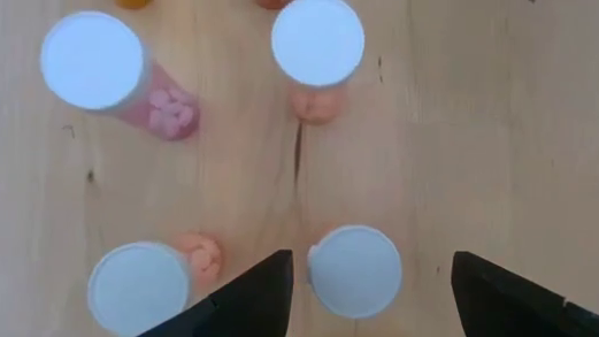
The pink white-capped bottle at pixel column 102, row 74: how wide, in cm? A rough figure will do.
approx. 2 cm

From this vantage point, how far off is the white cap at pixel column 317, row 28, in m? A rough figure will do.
approx. 0.10 m

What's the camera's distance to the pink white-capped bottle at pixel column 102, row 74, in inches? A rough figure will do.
approx. 4 in

